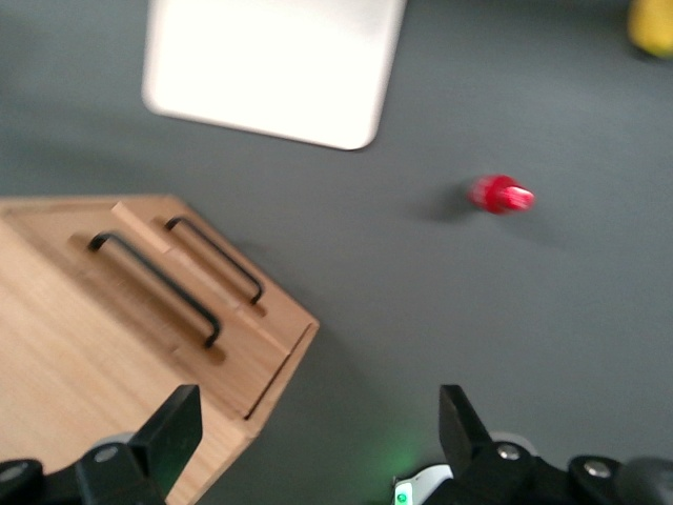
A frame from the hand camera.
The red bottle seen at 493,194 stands 18.7 cm high.
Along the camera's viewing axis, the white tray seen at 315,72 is 63.3 cm out.
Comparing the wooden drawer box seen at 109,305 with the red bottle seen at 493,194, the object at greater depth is the red bottle.
